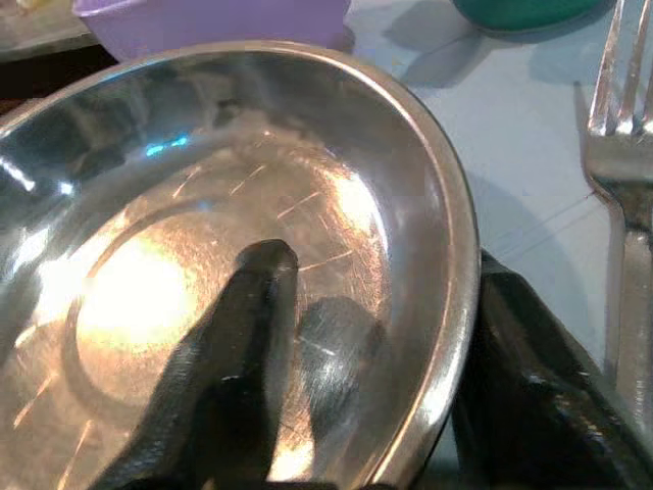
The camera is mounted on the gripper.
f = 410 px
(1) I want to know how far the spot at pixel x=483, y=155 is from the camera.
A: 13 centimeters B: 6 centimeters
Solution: A
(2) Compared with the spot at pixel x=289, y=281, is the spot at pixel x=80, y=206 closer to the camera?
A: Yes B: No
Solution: B
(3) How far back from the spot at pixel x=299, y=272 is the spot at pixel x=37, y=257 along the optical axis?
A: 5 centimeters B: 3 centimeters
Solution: B
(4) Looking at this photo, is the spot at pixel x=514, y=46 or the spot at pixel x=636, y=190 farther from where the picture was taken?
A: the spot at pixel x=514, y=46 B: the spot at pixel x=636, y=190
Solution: A
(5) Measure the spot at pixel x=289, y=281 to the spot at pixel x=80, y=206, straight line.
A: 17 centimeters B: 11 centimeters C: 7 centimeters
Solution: B
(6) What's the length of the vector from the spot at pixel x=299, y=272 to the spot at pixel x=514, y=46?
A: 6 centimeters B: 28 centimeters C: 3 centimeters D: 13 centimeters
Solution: D
